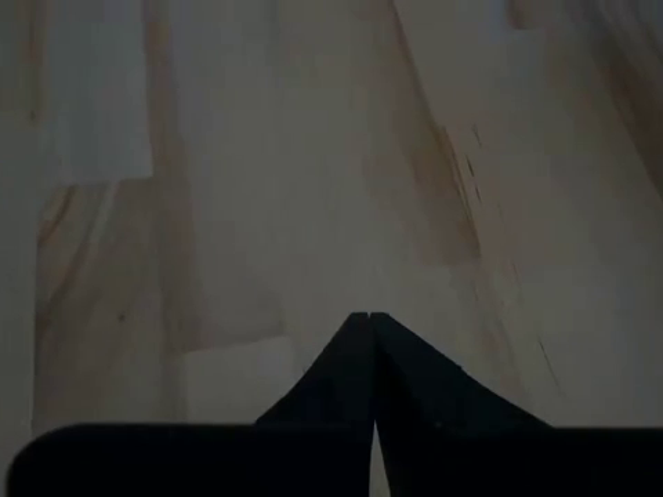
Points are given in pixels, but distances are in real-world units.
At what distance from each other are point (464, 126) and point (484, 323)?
0.103 meters

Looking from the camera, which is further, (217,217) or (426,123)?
(426,123)

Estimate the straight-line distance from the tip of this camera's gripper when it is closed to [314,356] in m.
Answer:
0.071

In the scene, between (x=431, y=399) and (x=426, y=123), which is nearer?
(x=431, y=399)

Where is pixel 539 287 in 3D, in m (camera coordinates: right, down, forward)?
(0.093, 0.018, 0.201)

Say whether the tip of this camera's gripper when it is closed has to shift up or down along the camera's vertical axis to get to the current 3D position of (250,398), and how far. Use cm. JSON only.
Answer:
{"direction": "down", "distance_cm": 3.6}

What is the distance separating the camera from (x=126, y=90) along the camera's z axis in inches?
8.19

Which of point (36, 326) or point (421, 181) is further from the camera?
point (421, 181)

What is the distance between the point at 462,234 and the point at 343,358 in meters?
0.143

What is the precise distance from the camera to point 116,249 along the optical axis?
7.04 inches

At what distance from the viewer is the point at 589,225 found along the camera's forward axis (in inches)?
8.62

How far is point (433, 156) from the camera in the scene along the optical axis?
22.0 centimetres

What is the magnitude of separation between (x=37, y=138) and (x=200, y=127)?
0.228 ft

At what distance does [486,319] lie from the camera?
0.629ft

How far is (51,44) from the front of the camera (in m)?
0.212

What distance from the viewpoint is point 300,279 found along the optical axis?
0.186m

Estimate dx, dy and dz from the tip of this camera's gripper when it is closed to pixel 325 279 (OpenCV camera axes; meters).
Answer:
(-0.012, -0.006, 0.078)

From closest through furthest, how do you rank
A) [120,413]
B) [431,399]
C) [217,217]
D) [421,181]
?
1. [431,399]
2. [120,413]
3. [217,217]
4. [421,181]

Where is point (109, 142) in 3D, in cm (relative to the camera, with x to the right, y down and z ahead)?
(-9.8, -4.7, 19.6)

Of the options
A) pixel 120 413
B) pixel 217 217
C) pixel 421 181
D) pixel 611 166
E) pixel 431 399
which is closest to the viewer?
pixel 431 399

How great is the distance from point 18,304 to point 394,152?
171 mm

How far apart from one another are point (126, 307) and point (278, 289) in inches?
2.32

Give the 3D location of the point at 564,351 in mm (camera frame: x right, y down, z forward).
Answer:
(99, 44, 192)

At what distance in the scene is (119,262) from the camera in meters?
0.177

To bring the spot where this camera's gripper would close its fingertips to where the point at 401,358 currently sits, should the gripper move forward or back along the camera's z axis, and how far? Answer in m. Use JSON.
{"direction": "back", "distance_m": 0.031}

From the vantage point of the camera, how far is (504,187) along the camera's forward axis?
220mm

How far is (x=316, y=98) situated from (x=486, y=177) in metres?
0.092
